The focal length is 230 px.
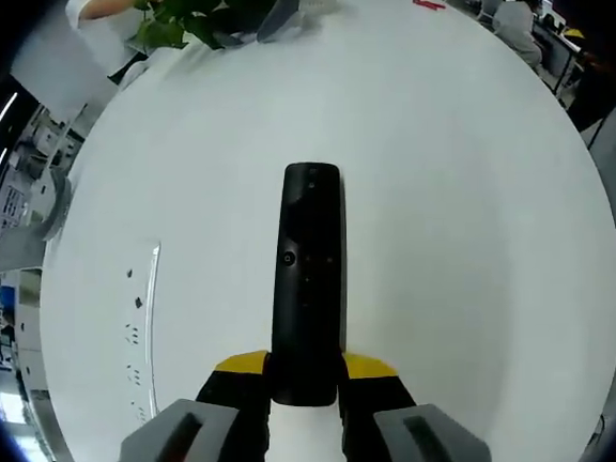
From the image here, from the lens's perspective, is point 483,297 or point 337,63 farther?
point 337,63

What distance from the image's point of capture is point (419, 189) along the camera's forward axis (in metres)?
0.149

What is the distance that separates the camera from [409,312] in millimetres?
125

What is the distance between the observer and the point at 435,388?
0.338 ft

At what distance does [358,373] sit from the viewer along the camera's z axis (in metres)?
0.077

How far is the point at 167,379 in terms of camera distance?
137 millimetres

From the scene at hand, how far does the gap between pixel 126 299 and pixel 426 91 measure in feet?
1.253

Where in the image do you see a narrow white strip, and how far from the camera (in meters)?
[149,334], 0.154 meters

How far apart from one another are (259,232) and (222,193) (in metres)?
0.054

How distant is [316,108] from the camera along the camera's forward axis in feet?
0.641

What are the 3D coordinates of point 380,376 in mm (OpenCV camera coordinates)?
(29, 58, 73)

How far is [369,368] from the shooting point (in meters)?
0.080

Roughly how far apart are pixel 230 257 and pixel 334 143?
0.122m

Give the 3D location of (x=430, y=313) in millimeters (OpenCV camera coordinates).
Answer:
(78, 52, 122)

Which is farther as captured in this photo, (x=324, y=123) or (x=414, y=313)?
(x=324, y=123)

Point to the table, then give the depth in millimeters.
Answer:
[466, 243], 130 millimeters

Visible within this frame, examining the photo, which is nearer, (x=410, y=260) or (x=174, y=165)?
(x=410, y=260)

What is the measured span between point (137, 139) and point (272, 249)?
0.318 m

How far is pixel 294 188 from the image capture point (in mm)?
138
